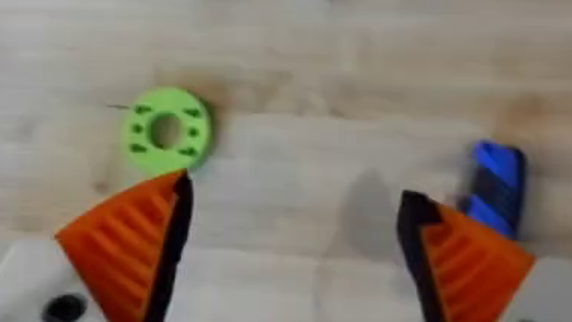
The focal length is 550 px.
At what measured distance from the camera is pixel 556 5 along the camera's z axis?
51.2 cm

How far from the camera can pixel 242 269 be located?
0.54 m

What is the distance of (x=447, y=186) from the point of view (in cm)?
51.2

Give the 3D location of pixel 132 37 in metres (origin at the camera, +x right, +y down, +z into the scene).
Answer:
(-0.160, -0.129, 0.576)

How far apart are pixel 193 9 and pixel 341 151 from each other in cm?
21.1

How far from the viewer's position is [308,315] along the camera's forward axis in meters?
0.52

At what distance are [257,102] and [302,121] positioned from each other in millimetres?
50

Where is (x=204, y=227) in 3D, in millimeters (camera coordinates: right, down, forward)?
(-80, 66, 545)

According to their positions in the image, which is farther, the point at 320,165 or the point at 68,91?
the point at 68,91

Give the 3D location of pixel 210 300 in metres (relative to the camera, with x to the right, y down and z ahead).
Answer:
(-0.074, 0.136, 0.538)

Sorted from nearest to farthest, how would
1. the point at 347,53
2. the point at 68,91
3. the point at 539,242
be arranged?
the point at 539,242 < the point at 347,53 < the point at 68,91

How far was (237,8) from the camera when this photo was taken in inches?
22.08

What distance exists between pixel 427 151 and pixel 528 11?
161 millimetres

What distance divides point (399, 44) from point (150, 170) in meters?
0.27

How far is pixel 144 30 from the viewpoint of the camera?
57.4cm

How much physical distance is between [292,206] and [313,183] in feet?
0.10

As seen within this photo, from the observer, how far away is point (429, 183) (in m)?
0.51

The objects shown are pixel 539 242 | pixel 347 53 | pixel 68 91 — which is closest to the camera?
pixel 539 242

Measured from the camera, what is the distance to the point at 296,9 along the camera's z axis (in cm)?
55.1

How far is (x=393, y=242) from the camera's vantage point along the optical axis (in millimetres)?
515

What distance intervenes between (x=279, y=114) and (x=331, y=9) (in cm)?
11.5

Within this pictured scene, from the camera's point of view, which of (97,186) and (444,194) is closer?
(444,194)
